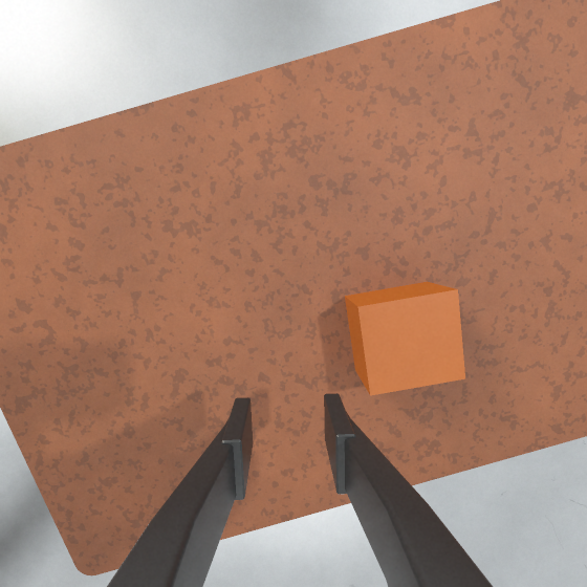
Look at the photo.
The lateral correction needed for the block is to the right.
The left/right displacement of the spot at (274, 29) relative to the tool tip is 0.5 centimetres to the left.
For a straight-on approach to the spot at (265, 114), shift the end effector 1.0 centimetres to the left and 13.3 centimetres up.
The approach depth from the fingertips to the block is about 2.5 centimetres.
